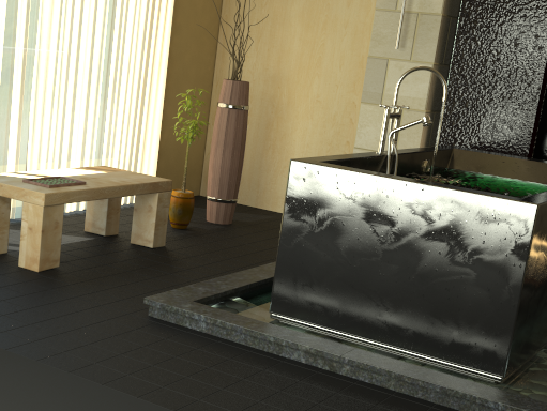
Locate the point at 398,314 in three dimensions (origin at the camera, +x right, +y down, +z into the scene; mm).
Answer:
(520, 455, 4011)

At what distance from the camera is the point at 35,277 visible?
14.8 feet

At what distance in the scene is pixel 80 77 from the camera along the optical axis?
19.8 ft

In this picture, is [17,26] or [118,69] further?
[118,69]

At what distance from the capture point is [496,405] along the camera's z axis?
135 inches

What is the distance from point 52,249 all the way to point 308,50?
3075mm

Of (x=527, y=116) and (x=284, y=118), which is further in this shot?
(x=284, y=118)

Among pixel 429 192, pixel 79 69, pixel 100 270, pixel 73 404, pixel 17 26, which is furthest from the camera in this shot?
pixel 79 69

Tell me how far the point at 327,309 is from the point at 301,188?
54 cm

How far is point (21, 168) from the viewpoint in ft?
18.7

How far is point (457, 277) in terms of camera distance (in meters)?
3.88

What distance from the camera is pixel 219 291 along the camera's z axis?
4428 mm

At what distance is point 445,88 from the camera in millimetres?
4980

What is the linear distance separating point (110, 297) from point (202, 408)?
1.33 metres

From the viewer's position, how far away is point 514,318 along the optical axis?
12.4ft

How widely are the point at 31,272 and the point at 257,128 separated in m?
3.09

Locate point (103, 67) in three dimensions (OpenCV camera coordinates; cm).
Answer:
(-112, -91, 624)

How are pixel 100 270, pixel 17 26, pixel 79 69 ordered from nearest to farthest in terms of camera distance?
pixel 100 270 → pixel 17 26 → pixel 79 69

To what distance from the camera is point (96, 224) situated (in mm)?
5666

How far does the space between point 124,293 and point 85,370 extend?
1105mm

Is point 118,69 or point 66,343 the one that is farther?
point 118,69

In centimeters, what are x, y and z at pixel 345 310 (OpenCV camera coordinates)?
(31, 46, 413)

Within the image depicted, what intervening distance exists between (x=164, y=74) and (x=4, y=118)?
63.7 inches
